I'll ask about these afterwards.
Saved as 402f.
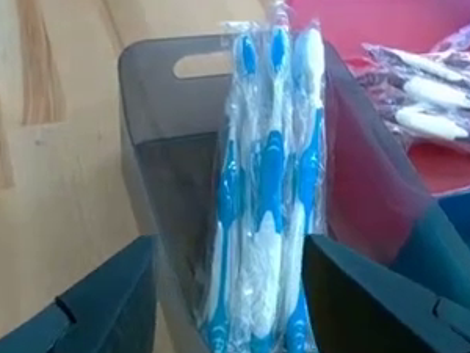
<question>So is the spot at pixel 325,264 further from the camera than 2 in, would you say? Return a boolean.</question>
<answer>True</answer>
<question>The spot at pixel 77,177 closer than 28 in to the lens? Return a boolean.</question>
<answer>True</answer>
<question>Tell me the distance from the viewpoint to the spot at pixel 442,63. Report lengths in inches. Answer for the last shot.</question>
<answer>16.2 in.</answer>
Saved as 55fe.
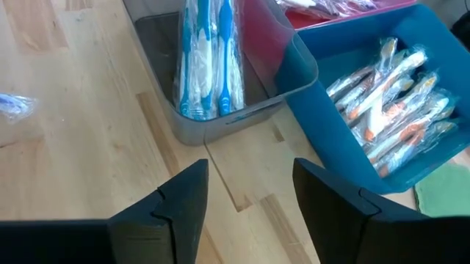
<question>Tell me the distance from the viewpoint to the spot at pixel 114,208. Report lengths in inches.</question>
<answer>8.2 in.</answer>
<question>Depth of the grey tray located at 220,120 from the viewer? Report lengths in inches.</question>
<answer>7.2 in.</answer>
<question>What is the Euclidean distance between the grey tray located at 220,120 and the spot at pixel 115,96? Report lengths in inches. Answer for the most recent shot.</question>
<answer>5.2 in.</answer>
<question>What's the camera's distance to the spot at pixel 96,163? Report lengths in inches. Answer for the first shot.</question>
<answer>12.9 in.</answer>
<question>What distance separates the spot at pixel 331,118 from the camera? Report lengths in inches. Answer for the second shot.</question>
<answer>9.1 in.</answer>
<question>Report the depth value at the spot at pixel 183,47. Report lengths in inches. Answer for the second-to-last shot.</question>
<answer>11.8 in.</answer>
